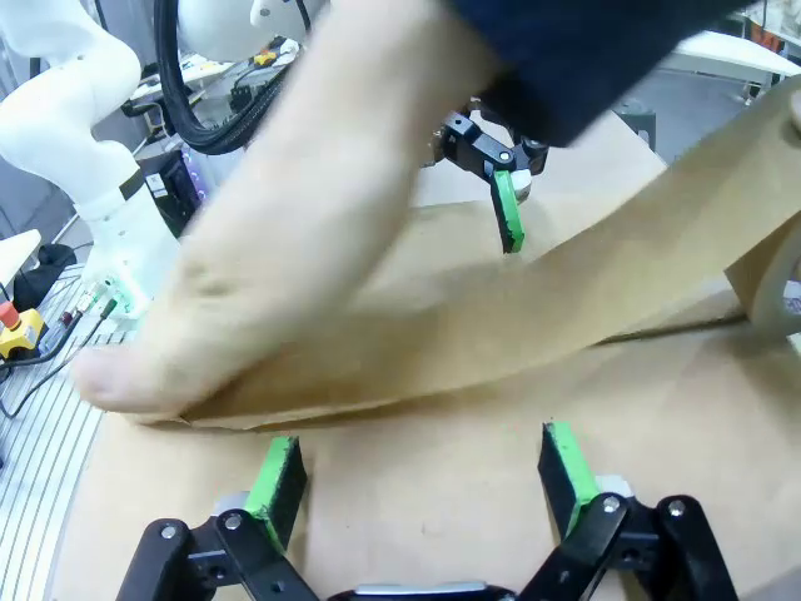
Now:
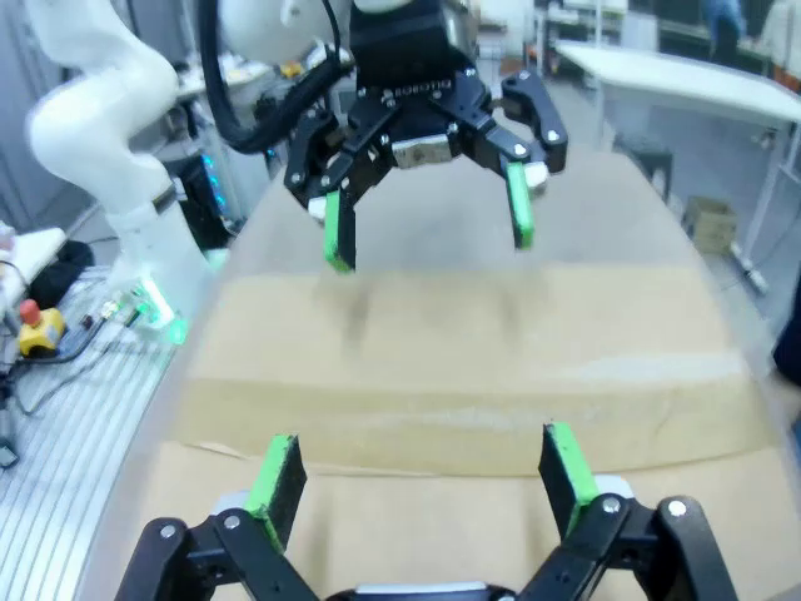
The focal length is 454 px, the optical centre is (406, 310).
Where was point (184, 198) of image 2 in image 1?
[164, 193]
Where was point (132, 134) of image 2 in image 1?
[95, 122]
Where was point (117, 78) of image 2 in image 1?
[76, 65]
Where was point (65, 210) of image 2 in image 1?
[50, 219]
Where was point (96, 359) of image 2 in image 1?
[75, 354]
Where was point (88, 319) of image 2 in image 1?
[66, 316]
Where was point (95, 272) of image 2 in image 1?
[74, 270]
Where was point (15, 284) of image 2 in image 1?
out of view
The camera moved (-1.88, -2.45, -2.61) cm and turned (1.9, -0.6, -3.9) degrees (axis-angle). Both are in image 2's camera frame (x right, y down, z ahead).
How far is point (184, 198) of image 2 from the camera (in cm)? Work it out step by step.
In image 1: (164, 193)
Lens distortion: too large to triangulate
Depth ≈ 174.3 cm
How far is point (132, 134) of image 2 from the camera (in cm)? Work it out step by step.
In image 1: (95, 122)
Lens distortion: too large to triangulate
Depth ≈ 49.3 cm
